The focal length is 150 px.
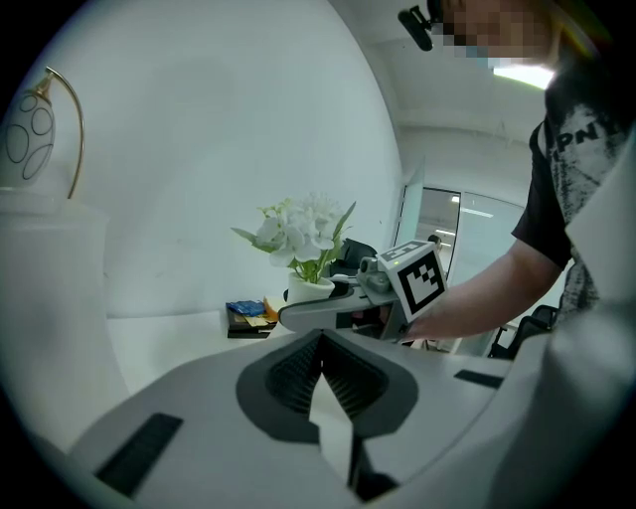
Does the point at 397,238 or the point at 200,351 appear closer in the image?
the point at 200,351

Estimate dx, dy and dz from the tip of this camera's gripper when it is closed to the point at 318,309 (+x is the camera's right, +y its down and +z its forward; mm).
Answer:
(-9, 3, 39)

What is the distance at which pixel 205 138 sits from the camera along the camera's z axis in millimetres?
282

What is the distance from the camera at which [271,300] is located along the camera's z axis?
1.432 feet

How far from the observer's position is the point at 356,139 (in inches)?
32.18

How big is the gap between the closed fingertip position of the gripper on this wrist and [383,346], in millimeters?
44

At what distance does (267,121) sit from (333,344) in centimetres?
61.4

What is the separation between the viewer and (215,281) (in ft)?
1.268

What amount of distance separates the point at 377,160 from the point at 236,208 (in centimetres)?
124.5

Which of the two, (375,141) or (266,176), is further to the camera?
(375,141)

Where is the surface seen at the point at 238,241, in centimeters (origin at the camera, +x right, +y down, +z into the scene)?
(-24.6, -4.2, 42.6)

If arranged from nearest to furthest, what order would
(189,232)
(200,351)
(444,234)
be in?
(200,351) → (189,232) → (444,234)

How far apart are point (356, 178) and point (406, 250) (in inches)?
35.12

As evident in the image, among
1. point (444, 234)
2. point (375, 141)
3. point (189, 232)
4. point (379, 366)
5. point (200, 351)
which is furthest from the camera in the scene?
point (444, 234)

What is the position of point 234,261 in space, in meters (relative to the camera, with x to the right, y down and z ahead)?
(-0.263, 0.022, 0.426)

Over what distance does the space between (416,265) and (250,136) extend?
533 mm

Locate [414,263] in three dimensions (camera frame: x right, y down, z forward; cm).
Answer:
(10.2, 1.0, 14.4)

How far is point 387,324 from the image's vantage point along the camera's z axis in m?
0.147

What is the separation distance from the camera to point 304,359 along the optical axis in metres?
0.079

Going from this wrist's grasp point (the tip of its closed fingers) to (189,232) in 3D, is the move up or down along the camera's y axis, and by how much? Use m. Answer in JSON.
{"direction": "up", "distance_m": 0.112}

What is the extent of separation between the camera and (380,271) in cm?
19.0

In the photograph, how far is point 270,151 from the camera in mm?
434

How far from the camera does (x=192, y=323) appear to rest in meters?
0.299

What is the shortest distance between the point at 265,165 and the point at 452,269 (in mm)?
2459

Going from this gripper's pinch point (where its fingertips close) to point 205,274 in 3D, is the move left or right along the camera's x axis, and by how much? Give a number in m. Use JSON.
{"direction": "left", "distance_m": 0.329}

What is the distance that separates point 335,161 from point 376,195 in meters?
0.659

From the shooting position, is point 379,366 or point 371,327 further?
point 371,327
